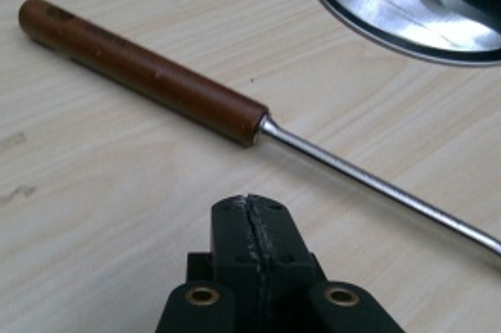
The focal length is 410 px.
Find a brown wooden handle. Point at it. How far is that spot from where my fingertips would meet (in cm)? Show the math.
Where the fingertips would meet: pixel (245, 231), depth ≈ 11.4 cm
Brown wooden handle: pixel (188, 93), depth ≈ 17.0 cm
Forward = object depth - fingertip depth = 17.0 - 11.4 = 5.6 cm
Right of the fingertips ≈ -1.9 cm
Down from the fingertips ≈ -5.3 cm
Straight-line distance = √(forward² + right² + down²) = √(5.6² + (-1.9)² + (-5.3)²) = 7.9 cm
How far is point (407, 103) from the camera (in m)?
0.197
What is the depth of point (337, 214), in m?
0.162
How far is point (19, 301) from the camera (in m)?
0.135
